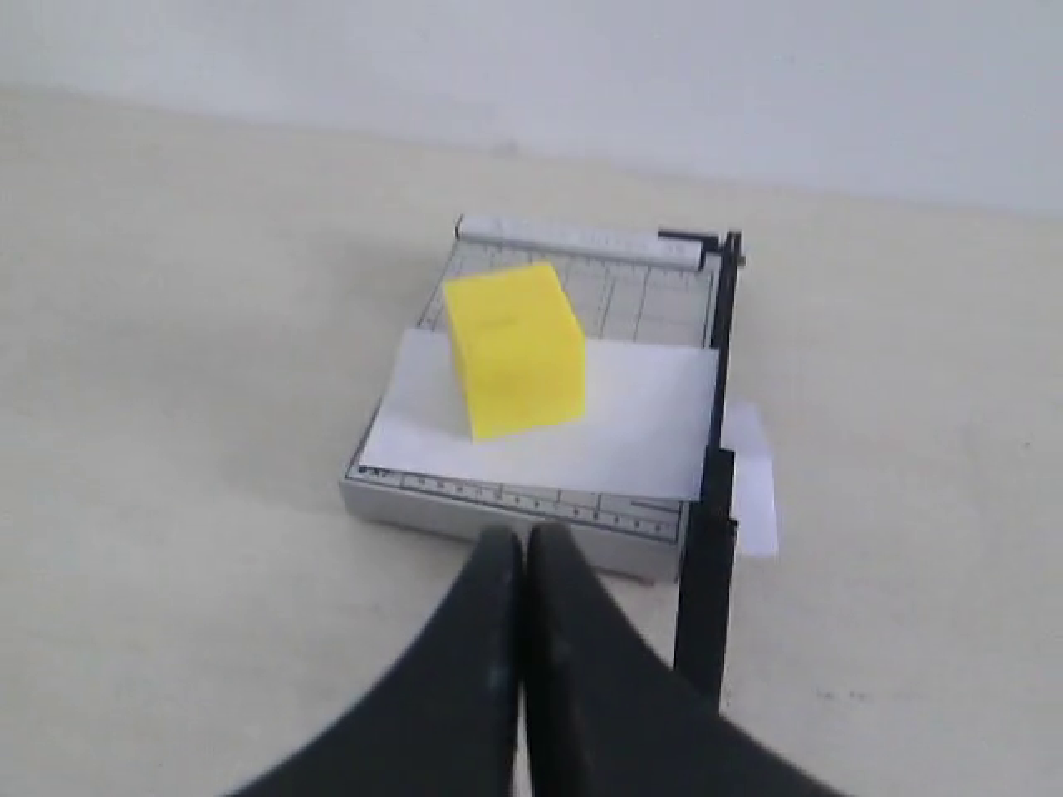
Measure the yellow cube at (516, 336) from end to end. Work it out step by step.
Physical size ≈ 8.6 cm
Edge pixels: (503, 269), (534, 427)
Apparent size = sqrt((534 - 503)^2 + (427 - 269)^2) = 161 px
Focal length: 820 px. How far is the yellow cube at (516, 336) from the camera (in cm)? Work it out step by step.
Depth = focal length * physical size / apparent size = 820 * 8.6 / 161 = 43.8 cm
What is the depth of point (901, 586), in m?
0.411
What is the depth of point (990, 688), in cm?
37.5
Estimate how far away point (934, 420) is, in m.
0.481
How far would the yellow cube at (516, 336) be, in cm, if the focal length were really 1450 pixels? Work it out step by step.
Depth = focal length * physical size / apparent size = 1450 * 8.6 / 161 = 77.5 cm
